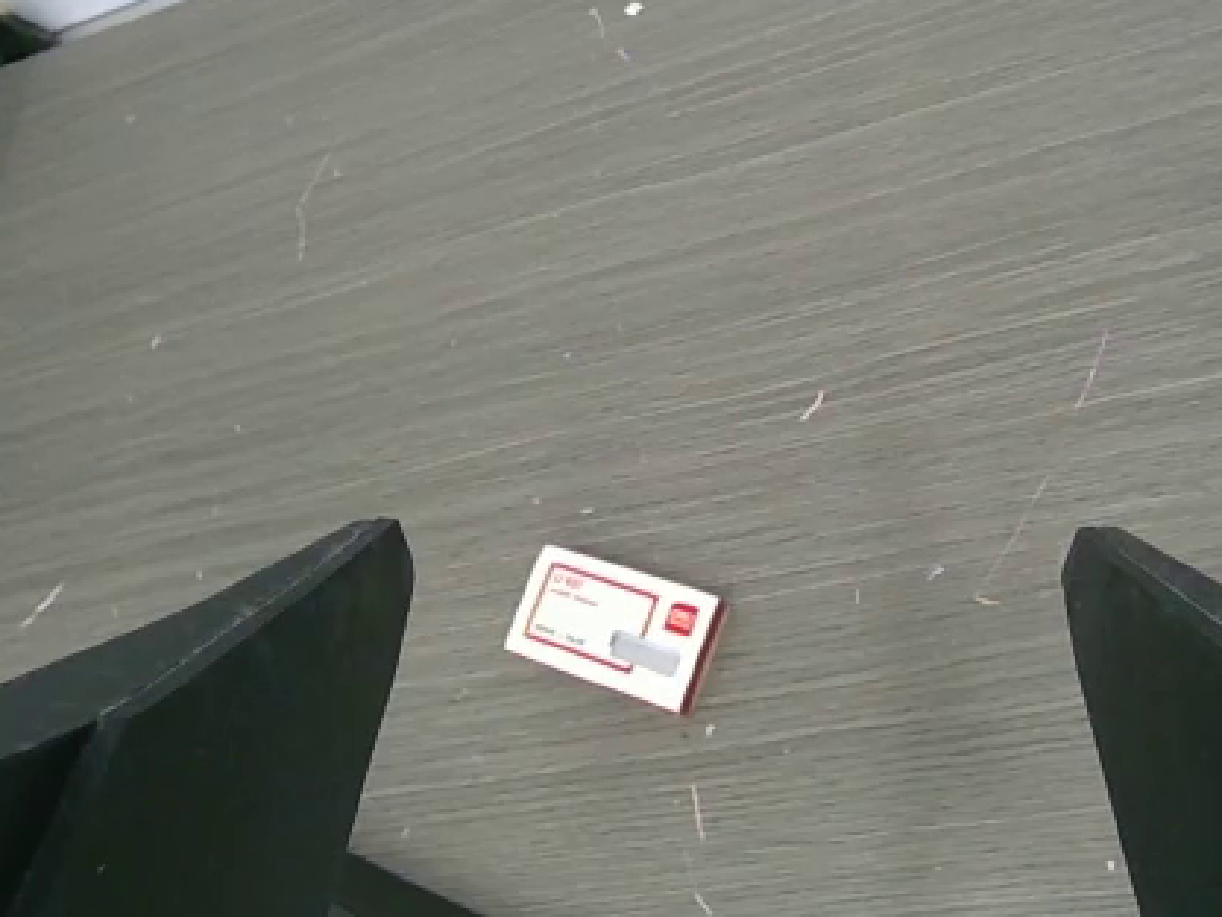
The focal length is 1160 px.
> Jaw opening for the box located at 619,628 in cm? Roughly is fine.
4 cm.
